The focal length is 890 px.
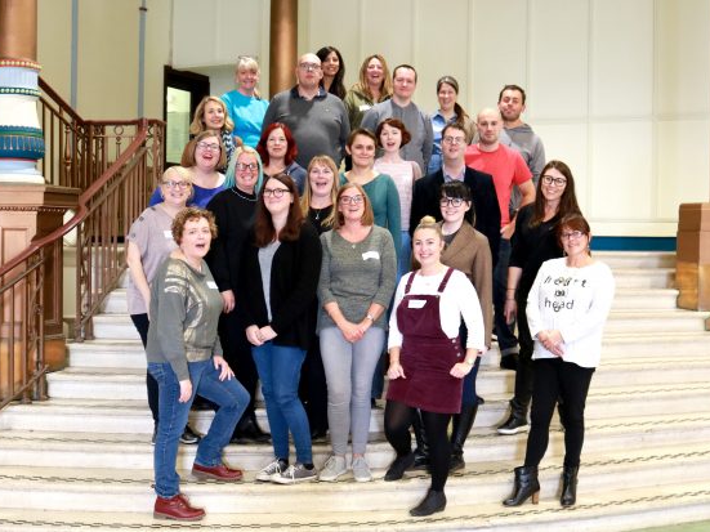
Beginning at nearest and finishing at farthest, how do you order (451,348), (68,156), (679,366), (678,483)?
(451,348) < (678,483) < (679,366) < (68,156)

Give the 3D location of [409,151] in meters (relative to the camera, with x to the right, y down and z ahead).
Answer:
(0.31, -0.66, 5.15)

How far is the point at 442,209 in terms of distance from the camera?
423cm

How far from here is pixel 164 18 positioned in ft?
34.5

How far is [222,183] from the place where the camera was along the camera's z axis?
465cm

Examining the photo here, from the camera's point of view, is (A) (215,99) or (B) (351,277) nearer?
(B) (351,277)

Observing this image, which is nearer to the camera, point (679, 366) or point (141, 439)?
point (141, 439)

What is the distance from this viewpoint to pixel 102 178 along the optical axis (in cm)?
554

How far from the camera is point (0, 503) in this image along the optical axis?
162 inches

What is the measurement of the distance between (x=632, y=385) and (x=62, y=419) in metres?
3.45

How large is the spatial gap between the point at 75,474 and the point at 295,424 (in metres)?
1.11

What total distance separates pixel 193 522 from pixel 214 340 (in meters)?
0.80

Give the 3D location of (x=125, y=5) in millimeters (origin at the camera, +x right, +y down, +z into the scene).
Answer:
(-2617, -2970, 10161)

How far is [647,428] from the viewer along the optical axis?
513 cm

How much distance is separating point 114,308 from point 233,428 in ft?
6.50

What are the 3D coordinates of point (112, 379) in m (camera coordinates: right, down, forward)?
(-1.35, 0.63, 4.98)

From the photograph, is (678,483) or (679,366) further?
(679,366)

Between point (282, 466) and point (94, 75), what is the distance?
22.3 ft

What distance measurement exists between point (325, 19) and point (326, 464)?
6.72 meters

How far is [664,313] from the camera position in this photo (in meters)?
6.67

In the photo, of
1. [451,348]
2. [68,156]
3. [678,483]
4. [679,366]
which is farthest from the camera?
[68,156]

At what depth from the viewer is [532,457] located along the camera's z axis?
164 inches

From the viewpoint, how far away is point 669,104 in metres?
8.76
